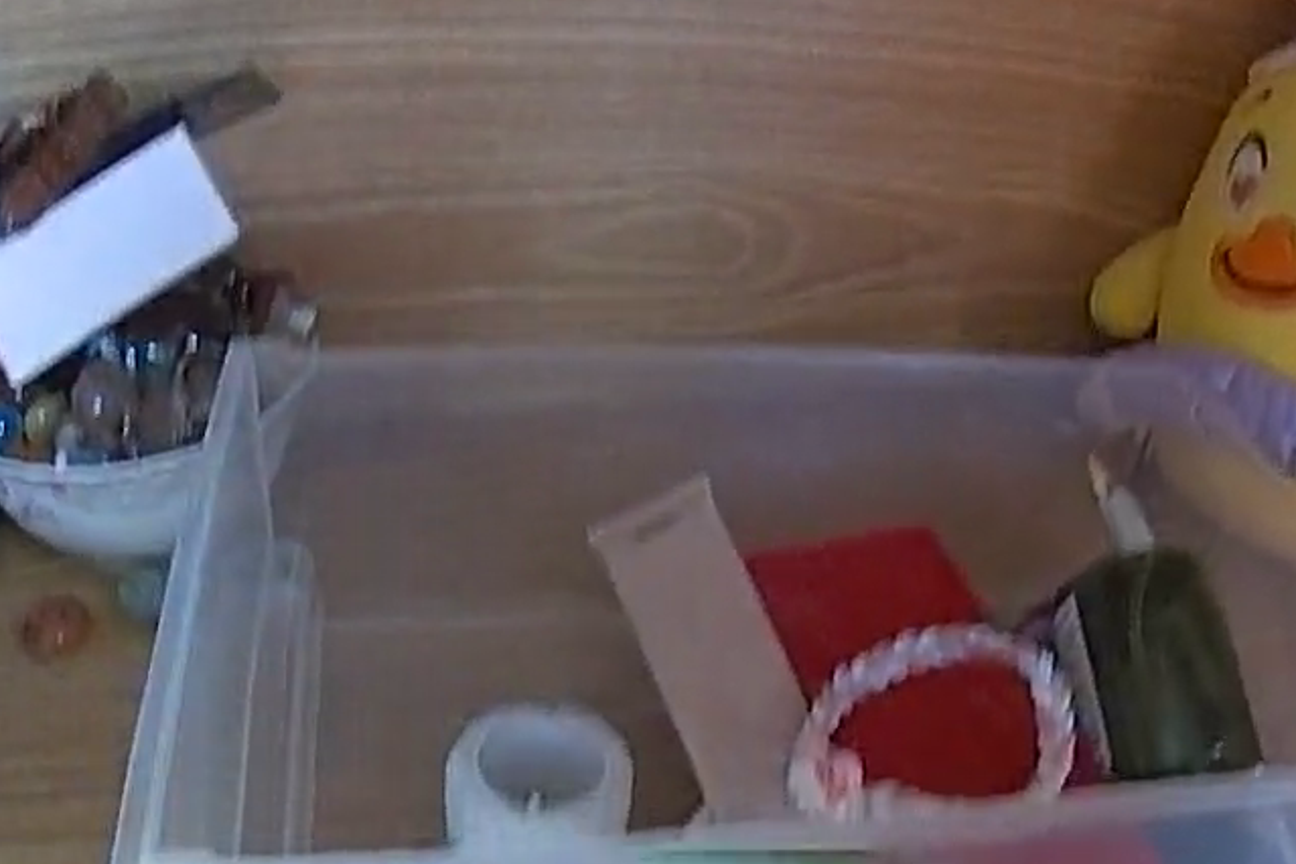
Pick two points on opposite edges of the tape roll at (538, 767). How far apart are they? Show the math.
Actual size ≈ 3.8 cm
Edges: (445, 778), (631, 778)
Apparent size = 631 - 445 = 186 px
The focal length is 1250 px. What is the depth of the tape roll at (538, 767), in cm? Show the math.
Distance from the camera = focal length · actual size / apparent size = 1250 · 3.8 / 186 = 25.5 cm
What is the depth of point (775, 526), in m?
0.337
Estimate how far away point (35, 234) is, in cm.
26.2
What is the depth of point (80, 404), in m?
0.277
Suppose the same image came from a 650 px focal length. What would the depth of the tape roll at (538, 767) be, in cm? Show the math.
Distance from the camera = focal length · actual size / apparent size = 650 · 3.8 / 186 = 13.3 cm
